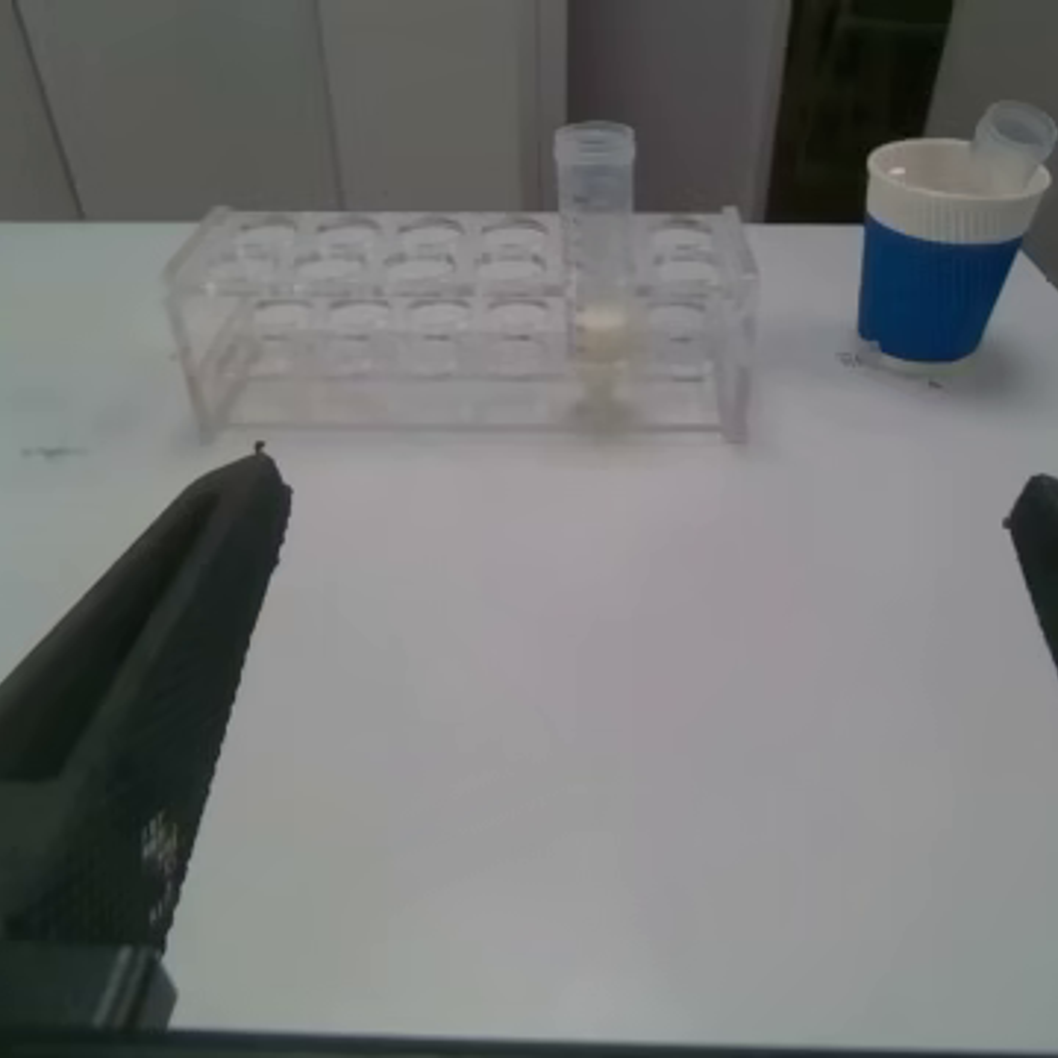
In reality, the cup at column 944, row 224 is 6 cm wide.
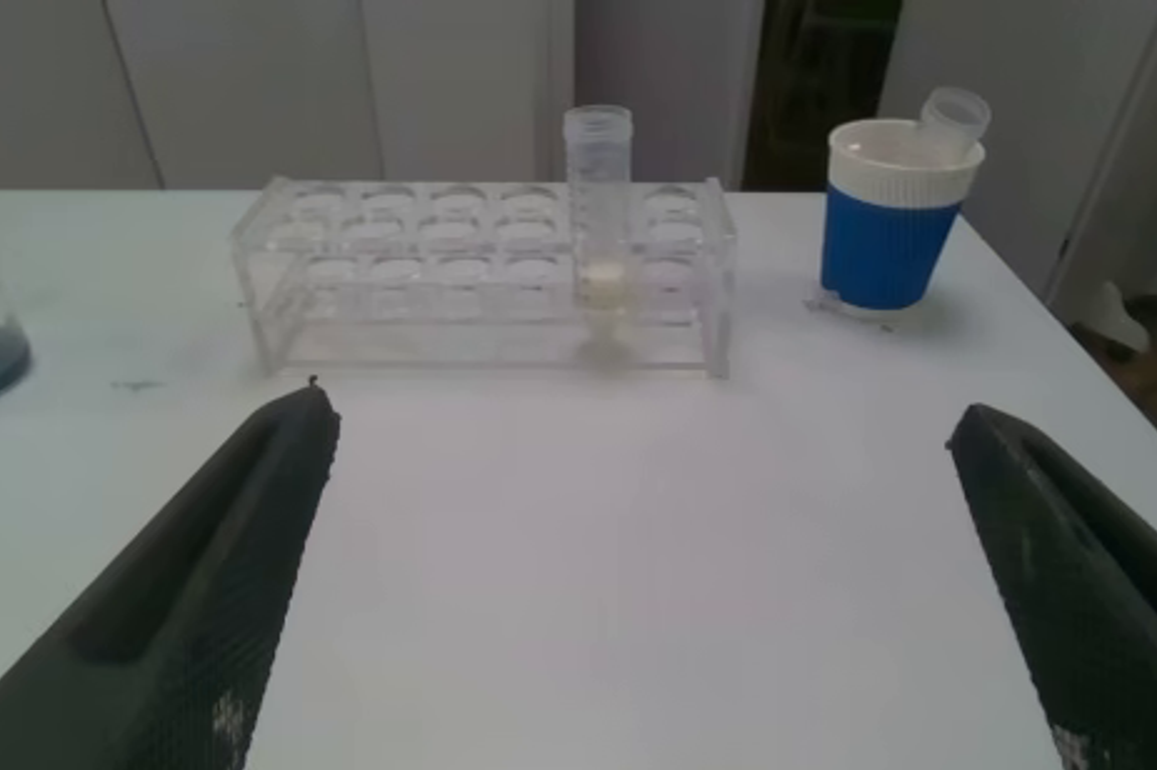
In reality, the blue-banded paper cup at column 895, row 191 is 6 cm wide.
